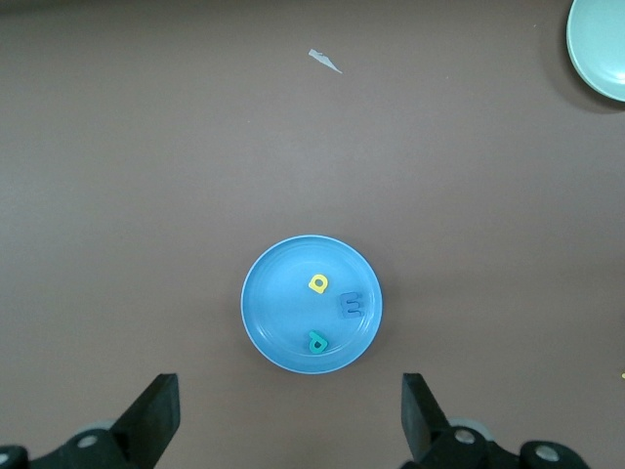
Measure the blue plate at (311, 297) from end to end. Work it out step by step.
Actual size ≈ 19.7 cm
Edges: (262, 255), (361, 354)
Apparent size = √((361 - 262)² + (354 - 255)²) = 140 px
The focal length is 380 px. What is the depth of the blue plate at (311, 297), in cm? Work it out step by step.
Distance = focal length · actual size / apparent size = 380 · 19.7 / 140 = 53.5 cm
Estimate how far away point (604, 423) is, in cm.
55.2
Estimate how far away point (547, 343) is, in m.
0.548
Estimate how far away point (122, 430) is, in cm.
11.4
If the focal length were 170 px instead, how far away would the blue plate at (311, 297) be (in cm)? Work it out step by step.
Distance = focal length · actual size / apparent size = 170 · 19.7 / 140 = 23.9 cm
